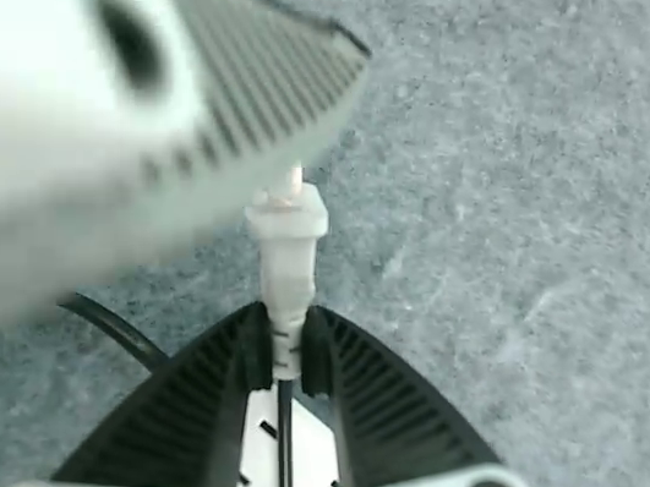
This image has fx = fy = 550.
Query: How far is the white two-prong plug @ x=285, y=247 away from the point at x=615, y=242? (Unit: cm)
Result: 12.7 centimetres
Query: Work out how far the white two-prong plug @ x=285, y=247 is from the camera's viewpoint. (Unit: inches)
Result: 4.5 inches
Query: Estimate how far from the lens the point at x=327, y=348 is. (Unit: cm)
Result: 11.5 centimetres
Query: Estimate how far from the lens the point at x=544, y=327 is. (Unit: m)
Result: 0.178 metres
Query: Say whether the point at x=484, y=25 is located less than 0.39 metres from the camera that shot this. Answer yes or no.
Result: yes
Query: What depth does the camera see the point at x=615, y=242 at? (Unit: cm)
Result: 18.5 centimetres
